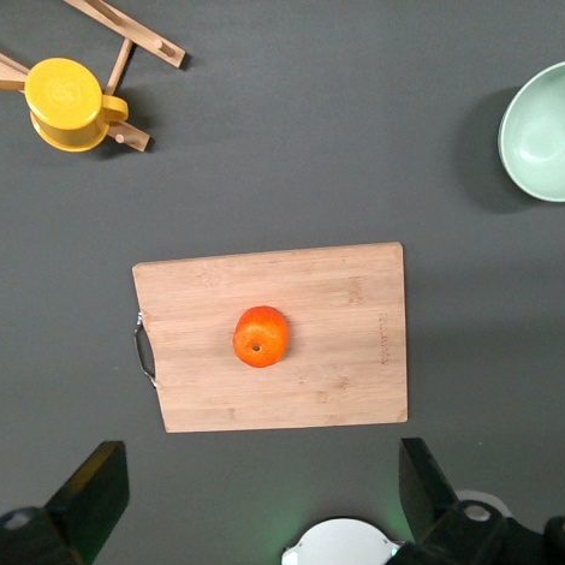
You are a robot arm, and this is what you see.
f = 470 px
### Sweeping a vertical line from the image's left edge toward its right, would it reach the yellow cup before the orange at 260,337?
yes

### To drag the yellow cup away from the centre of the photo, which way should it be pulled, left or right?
left

